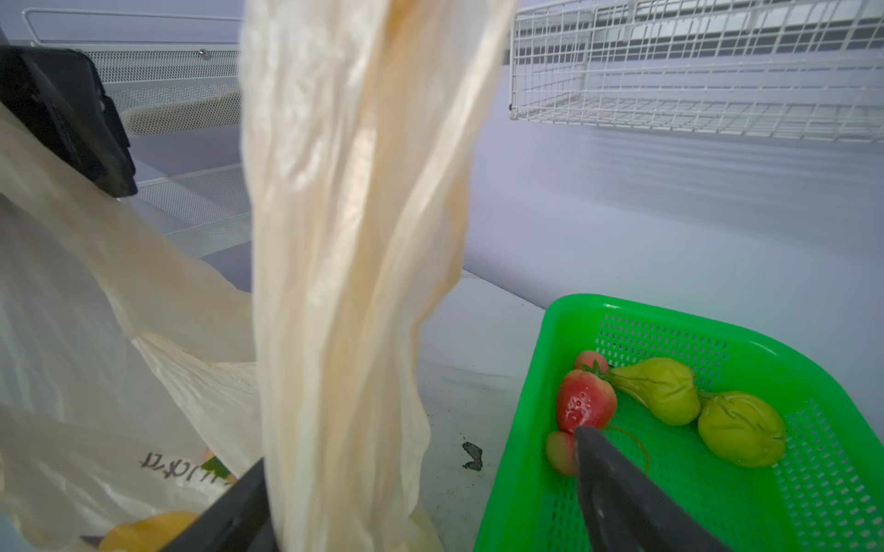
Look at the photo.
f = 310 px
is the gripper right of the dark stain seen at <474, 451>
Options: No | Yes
No
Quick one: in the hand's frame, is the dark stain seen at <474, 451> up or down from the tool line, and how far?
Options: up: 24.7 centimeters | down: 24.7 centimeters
down: 24.7 centimeters
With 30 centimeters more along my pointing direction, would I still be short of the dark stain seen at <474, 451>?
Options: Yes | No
No
